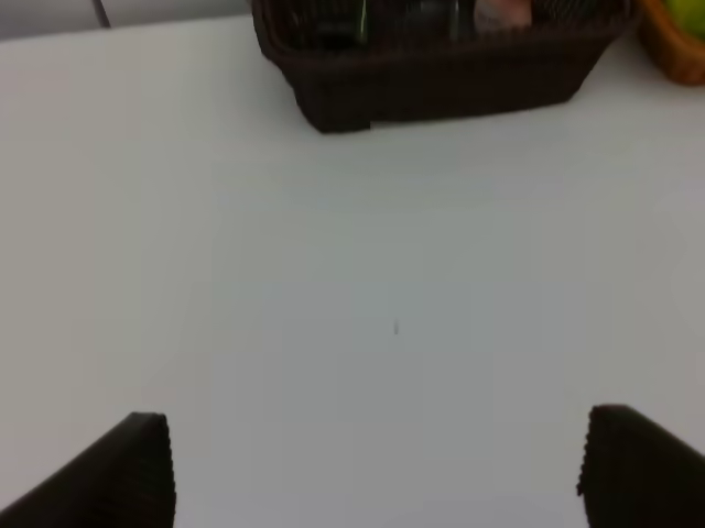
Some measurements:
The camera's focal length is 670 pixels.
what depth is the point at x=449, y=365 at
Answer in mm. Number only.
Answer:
462
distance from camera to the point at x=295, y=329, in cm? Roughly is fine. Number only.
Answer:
48
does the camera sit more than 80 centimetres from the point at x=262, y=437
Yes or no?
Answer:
no
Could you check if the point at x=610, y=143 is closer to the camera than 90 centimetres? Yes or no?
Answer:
yes
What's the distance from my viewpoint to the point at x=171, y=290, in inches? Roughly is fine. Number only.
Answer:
19
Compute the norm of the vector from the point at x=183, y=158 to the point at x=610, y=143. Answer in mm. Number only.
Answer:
360
